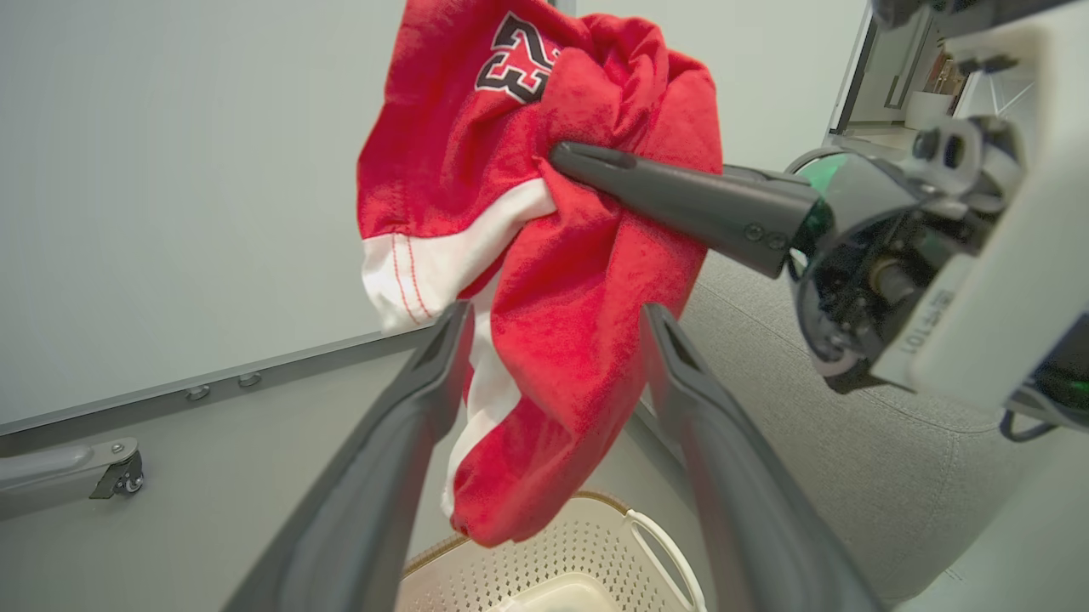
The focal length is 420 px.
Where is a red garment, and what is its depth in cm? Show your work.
Pixel: (520, 77)
Edges: (364, 245), (683, 304)
Apparent span = sqrt((683 - 364)**2 + (304 - 245)**2) = 324 px
True span ~ 10.2 cm
Distance = focal length * true span / apparent span = 420 * 10.2 / 324 = 13.2 cm
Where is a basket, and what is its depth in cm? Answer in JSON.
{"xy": [584, 568], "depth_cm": 51.6}
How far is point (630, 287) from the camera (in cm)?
12.2
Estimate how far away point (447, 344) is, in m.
0.092
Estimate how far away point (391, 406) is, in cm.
7.7
